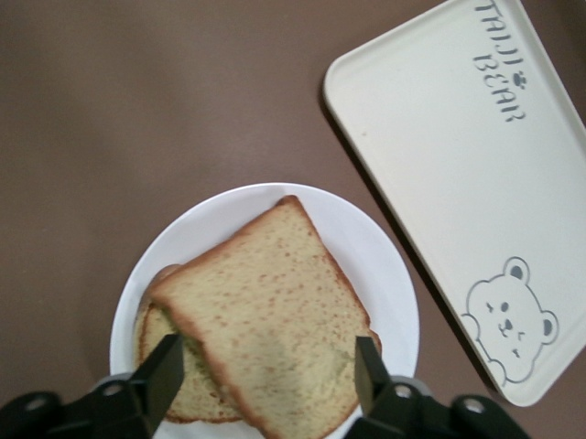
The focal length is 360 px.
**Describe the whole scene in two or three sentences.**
A round white plate holding two overlapping slices of bread sits on a plain brown surface. To its right lies a cream rectangular tray decorated with a line-drawn bear and lettering. Two black gripper fingers reach in from the bottom edge, one on each side of the bread.

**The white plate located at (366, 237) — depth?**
That's 28.5 cm.

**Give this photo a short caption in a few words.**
Gripper poised over sliced bread

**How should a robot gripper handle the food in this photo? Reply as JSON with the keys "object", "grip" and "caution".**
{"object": "top slice of bread", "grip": "pinch lightly by opposite crust edges", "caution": "soft and easily crushed or torn; avoid dragging the slice beneath"}

